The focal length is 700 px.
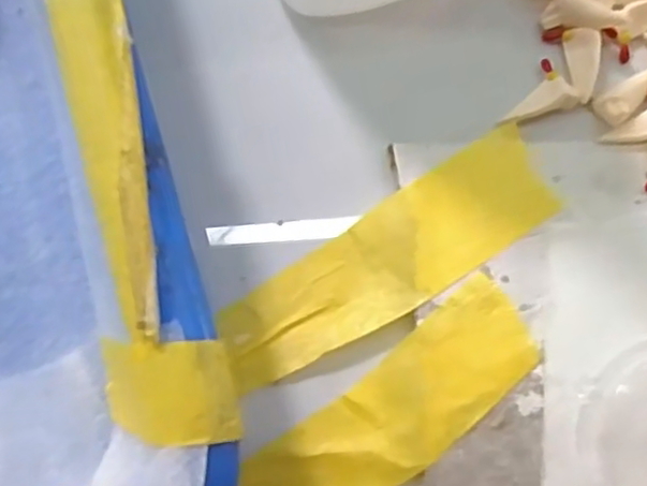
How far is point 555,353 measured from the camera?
12.9 cm

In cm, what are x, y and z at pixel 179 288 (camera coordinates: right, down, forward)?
(-2.2, 0.7, 10.7)

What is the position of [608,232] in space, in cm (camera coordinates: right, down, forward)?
(5.3, -0.1, 13.5)

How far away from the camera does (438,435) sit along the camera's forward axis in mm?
126

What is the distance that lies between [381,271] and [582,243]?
3.8 cm

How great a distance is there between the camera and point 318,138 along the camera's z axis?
14.2 cm

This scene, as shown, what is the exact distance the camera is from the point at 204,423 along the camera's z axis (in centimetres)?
10.0

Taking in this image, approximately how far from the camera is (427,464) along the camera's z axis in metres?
0.13

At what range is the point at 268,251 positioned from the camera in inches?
5.31

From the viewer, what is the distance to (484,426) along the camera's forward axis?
128 mm

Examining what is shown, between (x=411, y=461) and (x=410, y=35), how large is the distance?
0.278 ft

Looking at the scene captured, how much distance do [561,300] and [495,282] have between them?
12mm

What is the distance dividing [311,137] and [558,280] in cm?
5.5

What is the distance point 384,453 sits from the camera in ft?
0.42

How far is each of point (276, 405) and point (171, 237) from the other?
4.0cm

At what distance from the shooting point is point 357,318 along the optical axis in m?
0.13

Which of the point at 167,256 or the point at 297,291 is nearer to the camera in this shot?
the point at 167,256

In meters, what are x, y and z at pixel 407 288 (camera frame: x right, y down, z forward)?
(0.016, 0.009, 0.132)

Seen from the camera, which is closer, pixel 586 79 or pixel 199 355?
pixel 199 355
